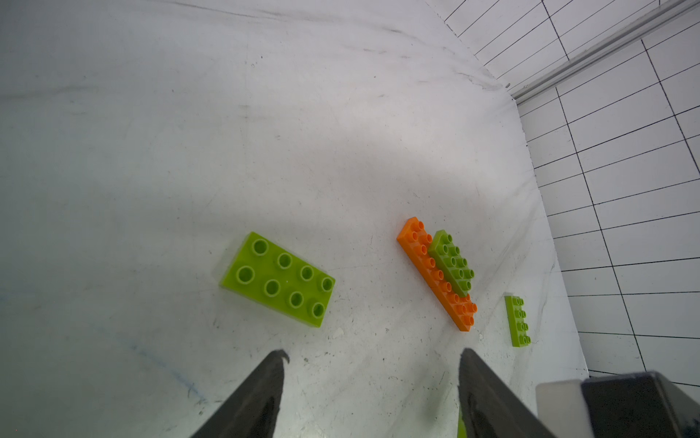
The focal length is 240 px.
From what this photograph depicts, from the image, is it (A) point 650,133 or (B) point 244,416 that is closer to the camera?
(B) point 244,416

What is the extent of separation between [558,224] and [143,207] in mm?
818

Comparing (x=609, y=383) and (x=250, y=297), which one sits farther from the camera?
(x=250, y=297)

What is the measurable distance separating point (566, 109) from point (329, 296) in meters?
0.825

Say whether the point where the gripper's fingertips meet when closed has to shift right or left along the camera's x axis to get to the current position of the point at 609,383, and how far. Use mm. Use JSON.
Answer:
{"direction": "right", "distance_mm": 99}

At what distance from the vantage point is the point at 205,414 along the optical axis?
0.384 feet

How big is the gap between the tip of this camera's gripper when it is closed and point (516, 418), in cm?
5.2

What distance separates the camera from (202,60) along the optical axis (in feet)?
0.515

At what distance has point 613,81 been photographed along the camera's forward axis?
0.595 metres

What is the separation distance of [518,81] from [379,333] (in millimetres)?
778

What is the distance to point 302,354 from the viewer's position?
0.154 metres

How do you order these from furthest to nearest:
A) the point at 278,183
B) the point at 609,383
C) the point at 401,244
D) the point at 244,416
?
the point at 401,244, the point at 278,183, the point at 609,383, the point at 244,416

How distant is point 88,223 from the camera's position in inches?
4.20

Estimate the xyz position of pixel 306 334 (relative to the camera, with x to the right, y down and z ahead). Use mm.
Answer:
(-34, 70, 159)

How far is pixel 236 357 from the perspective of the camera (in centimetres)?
13.1

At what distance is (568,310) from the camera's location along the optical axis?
0.573m

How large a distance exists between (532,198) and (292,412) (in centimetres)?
67.2

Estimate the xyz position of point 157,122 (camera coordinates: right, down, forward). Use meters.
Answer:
(-0.109, -0.049, 0.132)

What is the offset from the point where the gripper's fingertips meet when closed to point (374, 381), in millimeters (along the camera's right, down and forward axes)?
(12, 63, 89)

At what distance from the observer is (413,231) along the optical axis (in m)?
0.242

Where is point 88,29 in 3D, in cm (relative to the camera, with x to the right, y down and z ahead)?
(-13.5, -8.8, 12.3)

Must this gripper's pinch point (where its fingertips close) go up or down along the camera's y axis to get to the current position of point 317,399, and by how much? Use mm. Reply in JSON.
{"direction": "down", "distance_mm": 55}

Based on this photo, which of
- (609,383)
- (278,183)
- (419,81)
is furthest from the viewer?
(419,81)

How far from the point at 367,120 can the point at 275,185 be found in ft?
0.429

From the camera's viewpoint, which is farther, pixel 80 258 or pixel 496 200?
pixel 496 200

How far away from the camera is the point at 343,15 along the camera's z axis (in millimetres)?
271
